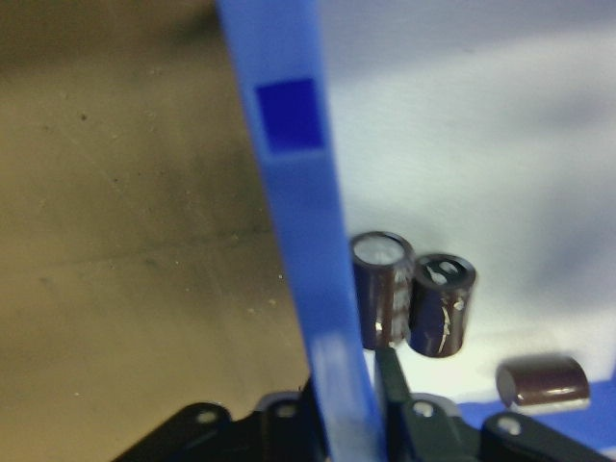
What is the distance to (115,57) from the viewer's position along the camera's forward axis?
180 millimetres

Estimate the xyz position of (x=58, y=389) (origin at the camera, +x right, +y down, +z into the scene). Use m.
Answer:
(-0.153, 0.095, 0.268)

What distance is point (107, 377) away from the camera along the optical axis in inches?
10.56

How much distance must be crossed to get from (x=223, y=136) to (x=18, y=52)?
0.278 feet

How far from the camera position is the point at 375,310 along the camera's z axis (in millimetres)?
201

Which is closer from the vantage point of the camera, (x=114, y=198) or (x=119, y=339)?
(x=114, y=198)

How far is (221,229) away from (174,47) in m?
0.086

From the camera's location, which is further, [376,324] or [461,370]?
[461,370]

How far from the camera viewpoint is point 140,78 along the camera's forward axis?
18.7 centimetres

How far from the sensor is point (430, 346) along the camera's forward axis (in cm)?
21.5

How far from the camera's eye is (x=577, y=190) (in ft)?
0.719

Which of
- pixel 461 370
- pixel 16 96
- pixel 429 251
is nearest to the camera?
pixel 16 96

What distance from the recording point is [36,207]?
20.8 cm

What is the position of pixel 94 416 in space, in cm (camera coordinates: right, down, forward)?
(-13.9, 11.8, 28.4)

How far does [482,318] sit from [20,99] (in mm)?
254

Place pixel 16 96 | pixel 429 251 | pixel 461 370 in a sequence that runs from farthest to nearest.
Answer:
1. pixel 461 370
2. pixel 429 251
3. pixel 16 96

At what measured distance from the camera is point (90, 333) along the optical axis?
24.9 cm

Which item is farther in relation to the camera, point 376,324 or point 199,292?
point 199,292

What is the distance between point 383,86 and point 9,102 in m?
0.155

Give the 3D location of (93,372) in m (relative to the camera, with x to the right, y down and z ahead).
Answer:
(-0.130, 0.084, 0.264)

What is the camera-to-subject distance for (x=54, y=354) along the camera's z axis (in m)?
0.254

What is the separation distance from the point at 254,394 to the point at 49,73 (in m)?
0.208

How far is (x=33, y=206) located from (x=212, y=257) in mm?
86
